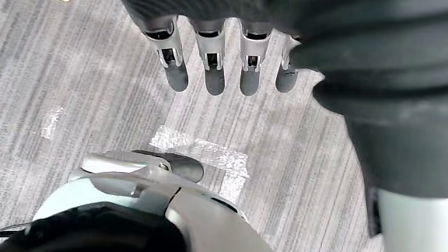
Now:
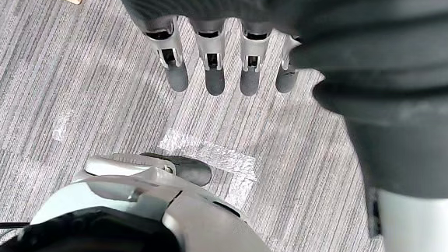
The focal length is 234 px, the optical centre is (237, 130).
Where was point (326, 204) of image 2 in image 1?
[317, 199]
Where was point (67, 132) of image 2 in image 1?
[56, 130]
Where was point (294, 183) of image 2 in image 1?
[286, 179]
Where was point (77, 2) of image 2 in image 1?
[66, 0]
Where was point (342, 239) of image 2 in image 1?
[334, 235]
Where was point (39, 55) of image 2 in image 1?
[27, 53]
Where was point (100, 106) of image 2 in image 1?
[90, 104]
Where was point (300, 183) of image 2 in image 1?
[292, 179]
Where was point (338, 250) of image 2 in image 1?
[330, 245]
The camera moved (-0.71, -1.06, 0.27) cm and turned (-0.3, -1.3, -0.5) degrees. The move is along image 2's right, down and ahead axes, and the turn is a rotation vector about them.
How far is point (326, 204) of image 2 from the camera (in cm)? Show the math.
Same point in image 1: (317, 199)
Lens distortion: small
Corrected for the turn = (317, 199) rotated by (0.3, 1.3, 0.5) degrees = (322, 199)
Shift in y = 199 - 204 = -5 px, too small to triangulate
Depth by eye ≈ 60.9 cm
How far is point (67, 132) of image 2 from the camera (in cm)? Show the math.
Same point in image 1: (56, 130)
Lens distortion: small
Corrected for the turn = (56, 130) rotated by (0.3, 1.3, 0.5) degrees = (64, 127)
Shift in y = 127 - 132 = -5 px, too small to triangulate
Depth by eye ≈ 54.1 cm
